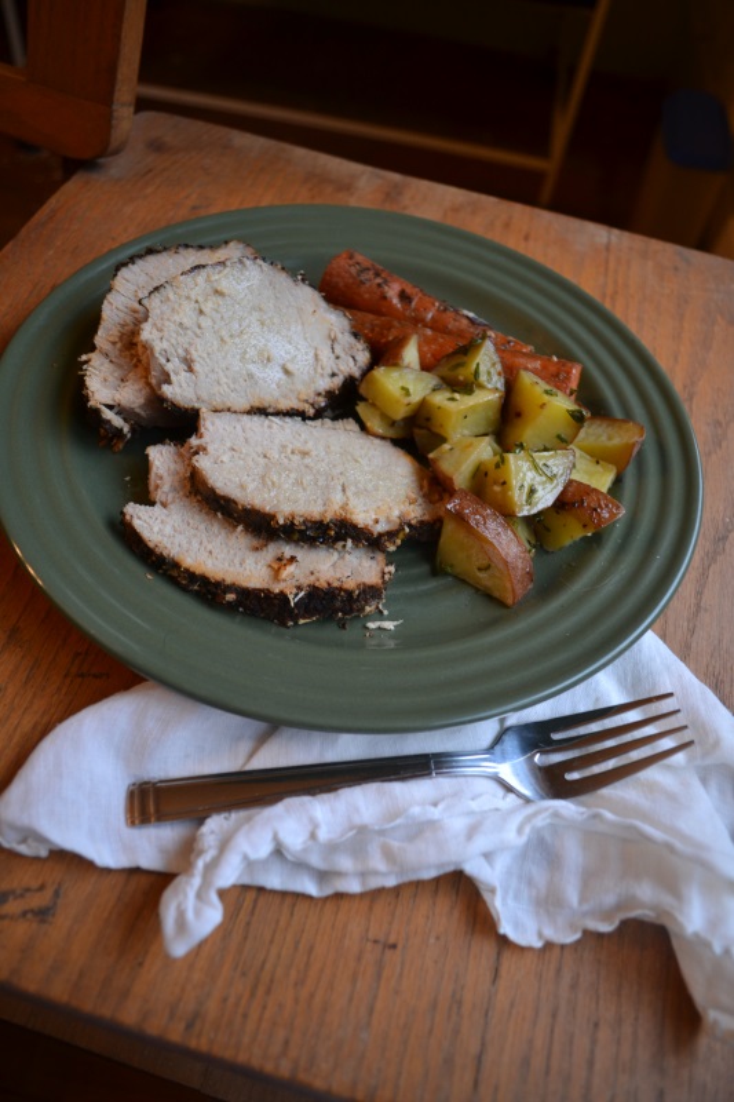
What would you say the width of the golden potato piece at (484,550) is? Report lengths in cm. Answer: Approximately 2.7 cm
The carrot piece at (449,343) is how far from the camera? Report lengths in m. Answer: Approximately 0.536 m
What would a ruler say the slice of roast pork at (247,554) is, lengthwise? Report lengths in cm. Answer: Approximately 9.4 cm
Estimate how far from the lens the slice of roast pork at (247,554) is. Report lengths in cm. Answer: Approximately 47.0 cm
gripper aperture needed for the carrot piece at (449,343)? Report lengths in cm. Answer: Approximately 1.7 cm
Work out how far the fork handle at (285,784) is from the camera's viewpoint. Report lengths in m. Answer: Approximately 0.411 m
